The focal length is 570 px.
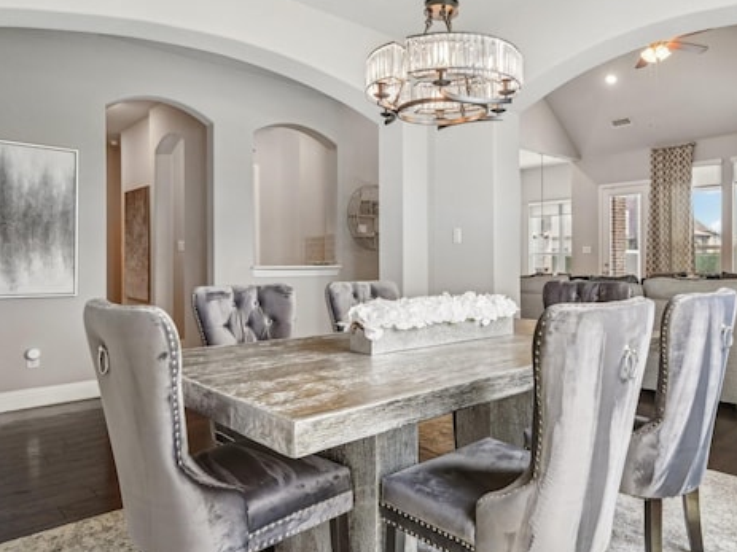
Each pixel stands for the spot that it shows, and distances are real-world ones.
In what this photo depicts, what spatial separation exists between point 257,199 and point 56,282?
3.90 meters

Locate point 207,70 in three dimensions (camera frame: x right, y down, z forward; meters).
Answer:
(-1.45, -1.86, 5.26)

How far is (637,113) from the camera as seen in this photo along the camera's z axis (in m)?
8.02

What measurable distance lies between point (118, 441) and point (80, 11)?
8.04 ft

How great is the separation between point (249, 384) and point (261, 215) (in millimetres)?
6712

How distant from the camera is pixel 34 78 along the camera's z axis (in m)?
4.38

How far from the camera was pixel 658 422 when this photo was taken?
1.74 m

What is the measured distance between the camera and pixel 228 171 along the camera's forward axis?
5426mm

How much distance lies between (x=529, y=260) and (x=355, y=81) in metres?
8.04

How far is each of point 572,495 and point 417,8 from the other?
3.47 m

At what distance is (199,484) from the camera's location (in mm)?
1412

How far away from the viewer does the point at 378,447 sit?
1683mm

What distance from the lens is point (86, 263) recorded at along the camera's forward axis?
4.67m

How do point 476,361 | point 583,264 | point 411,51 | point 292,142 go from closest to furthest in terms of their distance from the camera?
point 476,361 < point 411,51 < point 292,142 < point 583,264

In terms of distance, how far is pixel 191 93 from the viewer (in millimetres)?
5178

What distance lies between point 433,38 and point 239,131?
3553mm

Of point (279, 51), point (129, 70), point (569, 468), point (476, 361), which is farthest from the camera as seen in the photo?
point (129, 70)

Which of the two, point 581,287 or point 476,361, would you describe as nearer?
point 476,361

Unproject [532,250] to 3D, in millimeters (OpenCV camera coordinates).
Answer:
(3310, -515, 11374)

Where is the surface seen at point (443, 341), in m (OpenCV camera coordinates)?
(0.30, 0.26, 2.26)

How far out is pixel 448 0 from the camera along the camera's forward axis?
7.54 feet

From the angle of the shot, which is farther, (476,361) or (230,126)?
(230,126)
